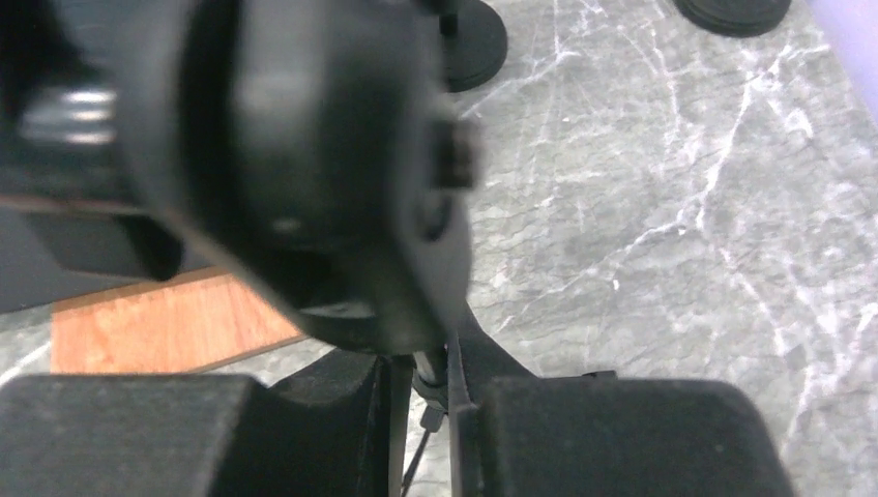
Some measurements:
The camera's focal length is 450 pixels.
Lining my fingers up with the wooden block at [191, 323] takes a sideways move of 17.9 cm to the left.
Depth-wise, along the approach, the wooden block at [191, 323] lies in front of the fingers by 8.2 cm.
